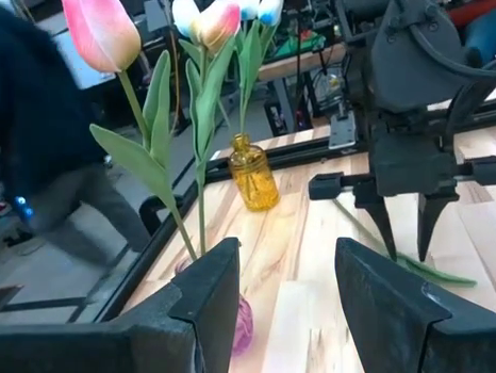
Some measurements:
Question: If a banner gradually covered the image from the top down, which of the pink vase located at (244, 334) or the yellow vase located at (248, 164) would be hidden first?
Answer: the yellow vase

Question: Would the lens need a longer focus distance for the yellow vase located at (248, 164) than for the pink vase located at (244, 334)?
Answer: yes

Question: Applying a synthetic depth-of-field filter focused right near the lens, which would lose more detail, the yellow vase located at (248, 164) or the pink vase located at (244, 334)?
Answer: the yellow vase

